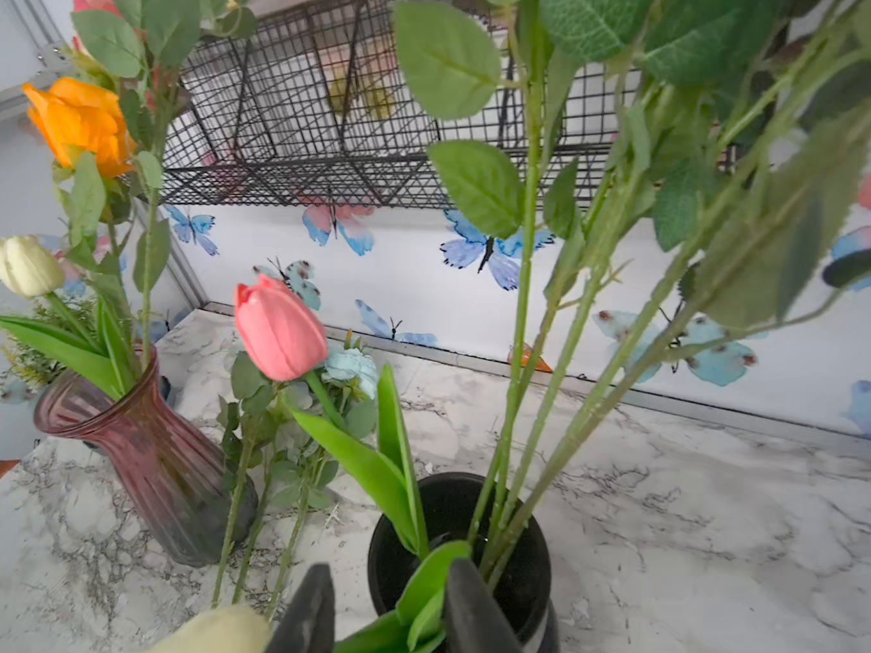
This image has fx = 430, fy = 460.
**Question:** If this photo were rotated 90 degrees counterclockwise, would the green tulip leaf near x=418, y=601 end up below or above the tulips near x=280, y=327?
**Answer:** above

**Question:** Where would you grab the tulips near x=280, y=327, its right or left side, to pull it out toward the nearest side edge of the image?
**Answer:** left

